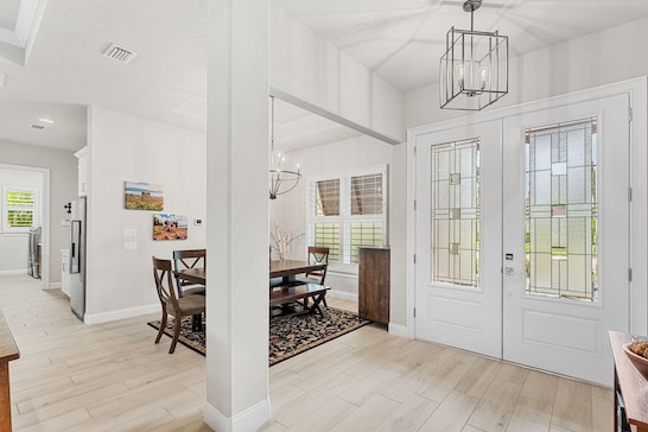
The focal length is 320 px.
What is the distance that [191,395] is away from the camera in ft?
7.91

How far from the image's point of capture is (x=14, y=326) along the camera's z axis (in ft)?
13.1

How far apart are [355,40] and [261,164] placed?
164 cm

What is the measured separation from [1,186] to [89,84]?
7307 millimetres

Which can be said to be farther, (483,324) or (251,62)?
(483,324)

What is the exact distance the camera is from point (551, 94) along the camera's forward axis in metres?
2.88

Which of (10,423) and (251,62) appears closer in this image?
(10,423)

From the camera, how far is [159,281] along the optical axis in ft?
11.5

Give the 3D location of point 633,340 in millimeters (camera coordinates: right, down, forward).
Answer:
(1415, 568, 1395)

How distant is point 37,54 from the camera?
10.2ft

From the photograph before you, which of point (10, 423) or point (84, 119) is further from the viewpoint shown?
point (84, 119)

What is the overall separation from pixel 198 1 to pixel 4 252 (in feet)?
31.2

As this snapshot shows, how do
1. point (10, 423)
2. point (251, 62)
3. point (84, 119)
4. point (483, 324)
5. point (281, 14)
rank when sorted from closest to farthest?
1. point (10, 423)
2. point (251, 62)
3. point (281, 14)
4. point (483, 324)
5. point (84, 119)

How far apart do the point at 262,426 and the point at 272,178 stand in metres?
5.27

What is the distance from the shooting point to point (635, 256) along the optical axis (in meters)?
2.41

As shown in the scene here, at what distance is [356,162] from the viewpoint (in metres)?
5.68

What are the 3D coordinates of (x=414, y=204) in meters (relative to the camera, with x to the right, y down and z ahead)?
(1.06, -0.13, 3.67)

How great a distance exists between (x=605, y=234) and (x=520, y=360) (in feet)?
4.40

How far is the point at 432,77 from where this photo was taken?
351 cm

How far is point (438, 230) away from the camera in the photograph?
3494mm

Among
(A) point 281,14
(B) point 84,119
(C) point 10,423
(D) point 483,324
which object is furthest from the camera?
(B) point 84,119

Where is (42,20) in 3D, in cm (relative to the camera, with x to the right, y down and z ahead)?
(-223, -155, 264)

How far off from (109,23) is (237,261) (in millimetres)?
2309
